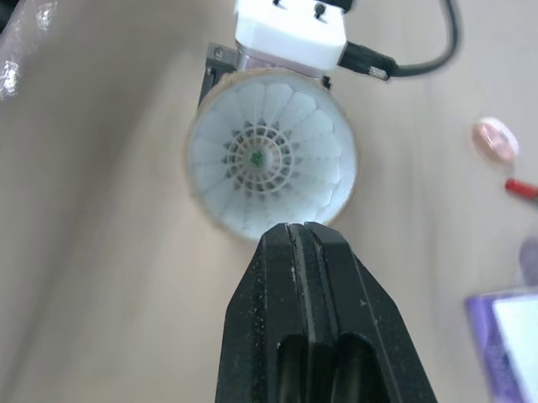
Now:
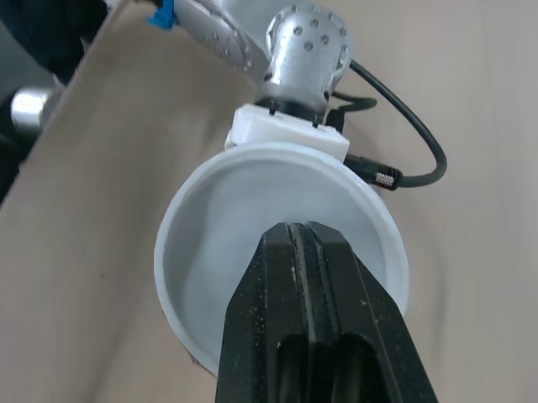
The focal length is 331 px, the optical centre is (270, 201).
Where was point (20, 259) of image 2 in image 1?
[31, 241]
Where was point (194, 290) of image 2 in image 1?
[200, 183]
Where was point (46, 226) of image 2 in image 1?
[50, 211]
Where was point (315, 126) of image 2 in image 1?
moved
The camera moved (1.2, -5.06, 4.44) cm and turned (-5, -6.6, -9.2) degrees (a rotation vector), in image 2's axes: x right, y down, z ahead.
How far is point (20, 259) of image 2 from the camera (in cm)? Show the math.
Match in image 1: (31, 241)
Lens distortion: small
Corrected for the turn = (31, 241) rotated by (5, 6.6, 9.2) degrees = (84, 177)
Parallax in y = 177 − 259 = -82 px
Pixels from centre = 177 − 201 = -24 px
Depth = (focal length × move down − pixels from centre × move ahead) / parallax = (331 × (-5.06) − (-24) × 4.44) / (-82) = (-1674.86 − (-106.56)) / (-82) = -1568.3 / (-82) = 19.1 cm
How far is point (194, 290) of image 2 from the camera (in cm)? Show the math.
Match in image 1: (200, 183)
Lens distortion: small
Corrected for the turn = (200, 183) rotated by (5, 6.6, 9.2) degrees = (244, 147)
Parallax in y = 147 − 290 = -143 px
Pixels from centre = 147 − 201 = -54 px
Depth = (focal length × move down − pixels from centre × move ahead) / parallax = (331 × (-5.06) − (-54) × 4.44) / (-143) = (-1674.86 − (-239.76)) / (-143) = -1435.1 / (-143) = 10.0 cm
